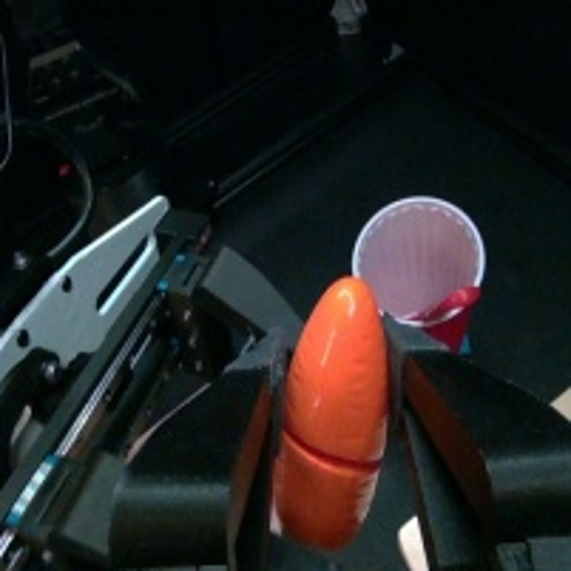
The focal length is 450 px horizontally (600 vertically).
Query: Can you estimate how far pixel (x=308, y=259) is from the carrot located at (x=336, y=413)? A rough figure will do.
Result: approx 41 cm
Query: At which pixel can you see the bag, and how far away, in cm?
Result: I'd need a view that shows the bag, and this one doesn't.
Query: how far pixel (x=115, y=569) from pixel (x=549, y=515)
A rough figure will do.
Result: Approximately 7 cm.
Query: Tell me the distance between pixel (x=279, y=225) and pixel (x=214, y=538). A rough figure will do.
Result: Somewhere around 50 cm.
